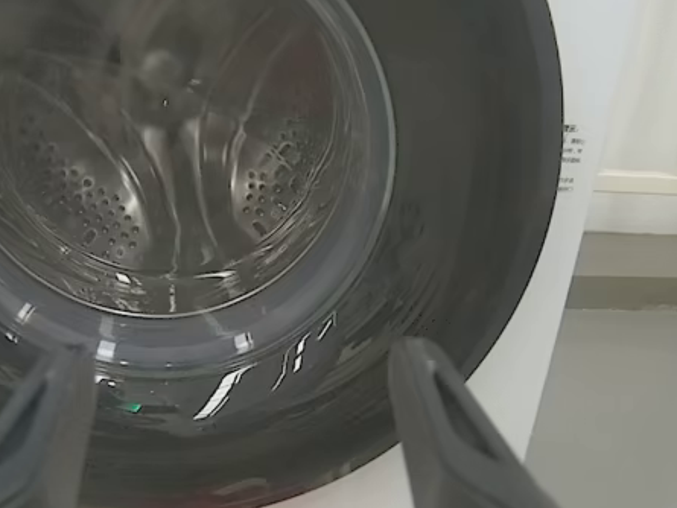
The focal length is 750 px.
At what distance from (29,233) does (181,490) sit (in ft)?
0.69

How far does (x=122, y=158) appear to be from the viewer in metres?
0.50

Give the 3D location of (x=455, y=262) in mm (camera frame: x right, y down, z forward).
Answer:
(74, 7, 485)

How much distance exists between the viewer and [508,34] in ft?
1.41

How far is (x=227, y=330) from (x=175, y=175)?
122 millimetres

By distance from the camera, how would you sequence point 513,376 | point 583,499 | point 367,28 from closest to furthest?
point 367,28 → point 513,376 → point 583,499

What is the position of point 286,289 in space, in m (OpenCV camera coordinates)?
(-0.038, 0.028, 0.546)

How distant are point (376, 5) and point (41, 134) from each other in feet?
0.77

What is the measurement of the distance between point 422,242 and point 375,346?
2.98 inches

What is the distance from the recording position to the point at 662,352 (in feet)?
4.63

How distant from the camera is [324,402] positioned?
1.663 feet

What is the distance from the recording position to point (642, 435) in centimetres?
112.9

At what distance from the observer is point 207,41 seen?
0.47 m

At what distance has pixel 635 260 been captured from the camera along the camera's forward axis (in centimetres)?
165.8

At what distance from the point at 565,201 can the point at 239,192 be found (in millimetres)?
228

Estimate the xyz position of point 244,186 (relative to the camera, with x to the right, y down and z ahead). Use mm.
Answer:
(-66, -46, 518)

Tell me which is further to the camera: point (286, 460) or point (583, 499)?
point (583, 499)

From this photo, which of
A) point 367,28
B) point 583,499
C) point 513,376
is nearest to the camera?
point 367,28

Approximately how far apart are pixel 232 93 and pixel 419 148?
127 millimetres

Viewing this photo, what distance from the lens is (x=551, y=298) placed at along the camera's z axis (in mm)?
563

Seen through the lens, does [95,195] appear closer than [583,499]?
Yes

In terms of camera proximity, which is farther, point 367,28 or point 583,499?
point 583,499

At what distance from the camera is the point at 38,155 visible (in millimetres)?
492
